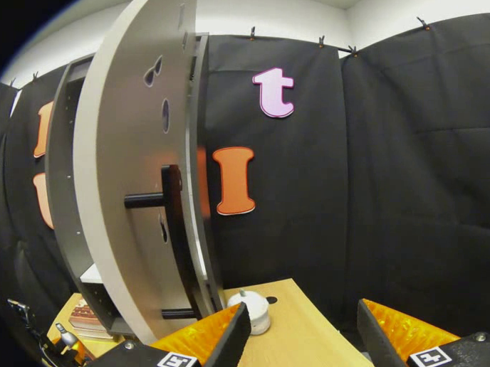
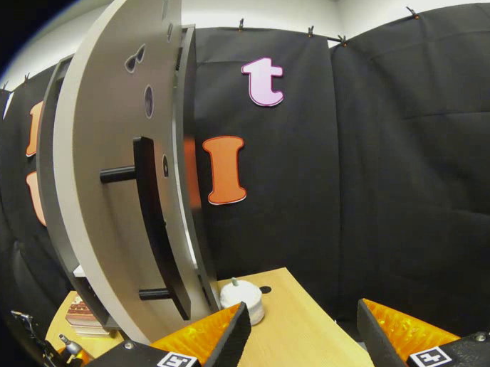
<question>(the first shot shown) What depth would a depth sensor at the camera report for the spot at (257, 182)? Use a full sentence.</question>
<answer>The spot at (257, 182) has a depth from the camera of 25.4 centimetres.</answer>
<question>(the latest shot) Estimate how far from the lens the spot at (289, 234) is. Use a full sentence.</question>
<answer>The range from the camera to the spot at (289, 234) is 26.7 centimetres.</answer>
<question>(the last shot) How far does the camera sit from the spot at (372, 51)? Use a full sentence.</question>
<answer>The camera is separated from the spot at (372, 51) by 20.7 centimetres.</answer>
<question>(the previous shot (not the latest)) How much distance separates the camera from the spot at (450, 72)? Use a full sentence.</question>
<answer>Along the camera's viewing axis, the spot at (450, 72) is 12.9 centimetres out.</answer>
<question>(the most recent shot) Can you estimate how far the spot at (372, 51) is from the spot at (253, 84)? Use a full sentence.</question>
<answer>In the real scene, the spot at (253, 84) and the spot at (372, 51) are separated by 15.7 centimetres, point to point.</answer>
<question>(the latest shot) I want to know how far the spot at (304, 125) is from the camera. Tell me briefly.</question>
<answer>The spot at (304, 125) sits 26.0 centimetres from the camera.</answer>
